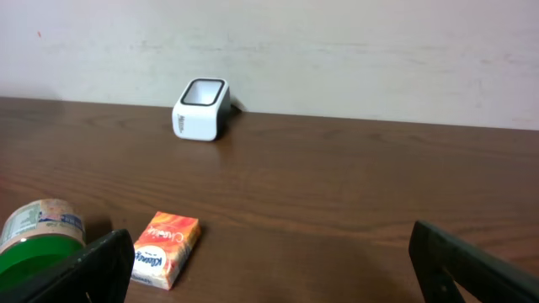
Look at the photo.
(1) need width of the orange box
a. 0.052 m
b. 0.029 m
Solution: a.
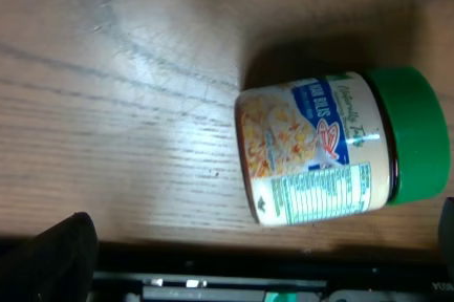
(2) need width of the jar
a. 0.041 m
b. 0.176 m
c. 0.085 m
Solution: c.
